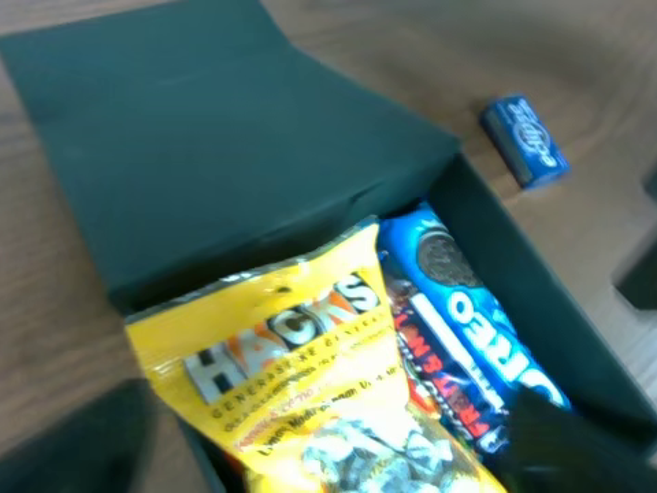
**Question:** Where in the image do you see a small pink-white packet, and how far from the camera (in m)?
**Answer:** I don't see the small pink-white packet anywhere in the frame.

**Question:** Locate a yellow packet and estimate the distance from the camera (m).
**Answer:** x=293, y=370, 0.177 m

**Question:** Is there a small blue packet in this image? Return a boolean.
**Answer:** True

